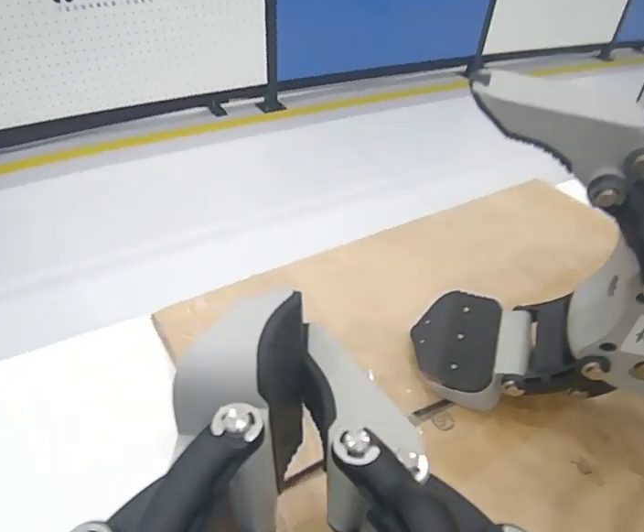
### Distance of the surface at (225, 56) from the lens?
A: 622 mm B: 2288 mm C: 4387 mm D: 1193 mm
B

### Next, the distance between the surface at (14, 288) and the surface at (558, 518).
A: 1616 mm B: 4144 mm C: 2587 mm D: 6636 mm
A

### Do you think the surface at (392, 20) or the surface at (14, 288) is closer to the camera?
A: the surface at (14, 288) B: the surface at (392, 20)
A

